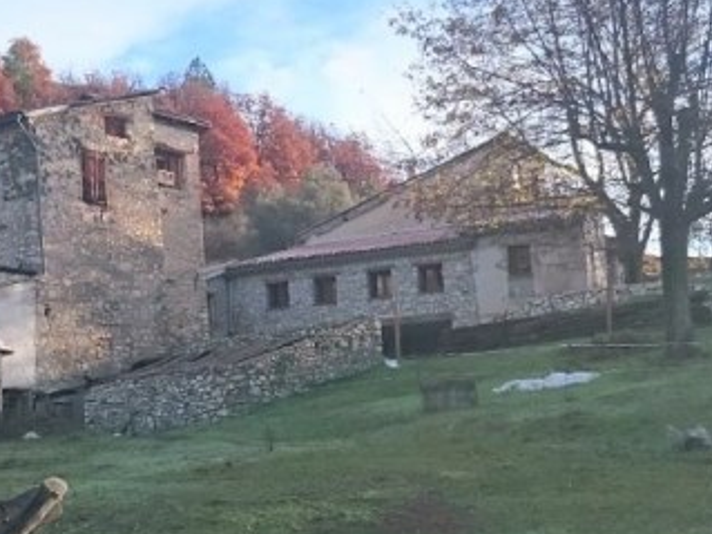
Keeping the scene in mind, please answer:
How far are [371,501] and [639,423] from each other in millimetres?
7036

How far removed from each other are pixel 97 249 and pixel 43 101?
2468cm

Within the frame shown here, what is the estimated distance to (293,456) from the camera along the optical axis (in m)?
23.0

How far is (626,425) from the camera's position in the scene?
23449mm

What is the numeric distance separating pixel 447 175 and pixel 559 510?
1668 centimetres

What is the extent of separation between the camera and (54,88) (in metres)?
66.1

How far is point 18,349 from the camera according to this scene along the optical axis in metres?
36.2

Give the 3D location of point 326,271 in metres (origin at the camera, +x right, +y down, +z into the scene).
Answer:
(-1.05, 0.17, 45.07)

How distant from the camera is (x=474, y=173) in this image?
33197mm

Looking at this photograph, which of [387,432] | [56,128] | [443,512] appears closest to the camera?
[443,512]

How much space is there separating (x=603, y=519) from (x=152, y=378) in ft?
54.5

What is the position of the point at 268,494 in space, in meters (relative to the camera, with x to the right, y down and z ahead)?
(-1.33, 3.47, 19.17)

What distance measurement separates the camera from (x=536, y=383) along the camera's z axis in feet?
96.5

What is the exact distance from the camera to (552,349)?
116ft

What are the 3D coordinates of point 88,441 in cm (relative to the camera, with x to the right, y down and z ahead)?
(-600, 390, 2800)

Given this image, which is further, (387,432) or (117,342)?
(117,342)

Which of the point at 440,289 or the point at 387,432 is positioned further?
the point at 440,289

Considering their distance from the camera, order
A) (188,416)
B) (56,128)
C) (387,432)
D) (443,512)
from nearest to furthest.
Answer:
(443,512)
(387,432)
(188,416)
(56,128)

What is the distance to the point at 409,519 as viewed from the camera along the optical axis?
17689 millimetres

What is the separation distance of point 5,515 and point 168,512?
12.7 metres

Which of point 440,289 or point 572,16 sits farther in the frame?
point 440,289

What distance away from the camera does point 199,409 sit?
31306mm

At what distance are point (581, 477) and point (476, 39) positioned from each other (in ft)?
50.4
